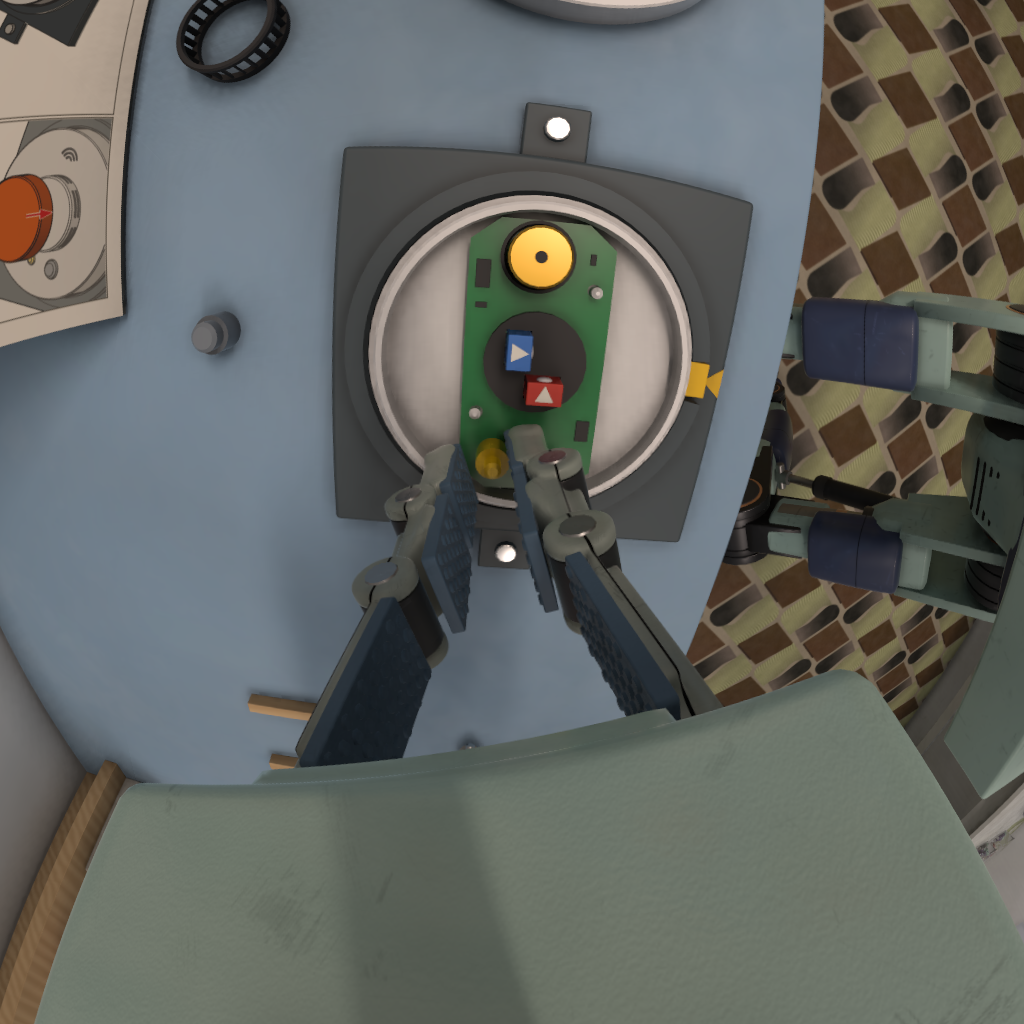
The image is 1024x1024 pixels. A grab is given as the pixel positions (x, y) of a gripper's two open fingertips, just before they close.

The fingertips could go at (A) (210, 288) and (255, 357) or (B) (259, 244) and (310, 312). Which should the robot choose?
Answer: A

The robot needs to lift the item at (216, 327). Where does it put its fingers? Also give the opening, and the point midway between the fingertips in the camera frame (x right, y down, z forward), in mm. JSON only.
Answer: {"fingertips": [[211, 288], [236, 374]], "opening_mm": 37, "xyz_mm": [-116, -72, 178]}

